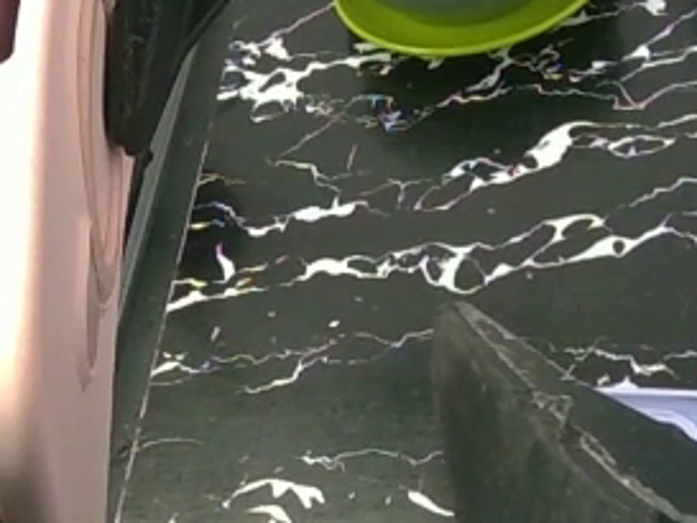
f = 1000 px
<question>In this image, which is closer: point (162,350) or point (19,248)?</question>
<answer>point (19,248)</answer>
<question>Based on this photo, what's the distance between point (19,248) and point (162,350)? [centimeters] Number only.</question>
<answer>36.3</answer>
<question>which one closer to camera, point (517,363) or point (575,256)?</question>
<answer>point (517,363)</answer>
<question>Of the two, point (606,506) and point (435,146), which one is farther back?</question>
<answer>point (435,146)</answer>
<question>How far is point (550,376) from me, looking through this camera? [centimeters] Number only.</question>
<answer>11.4</answer>
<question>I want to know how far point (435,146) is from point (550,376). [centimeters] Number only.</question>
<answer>37.1</answer>
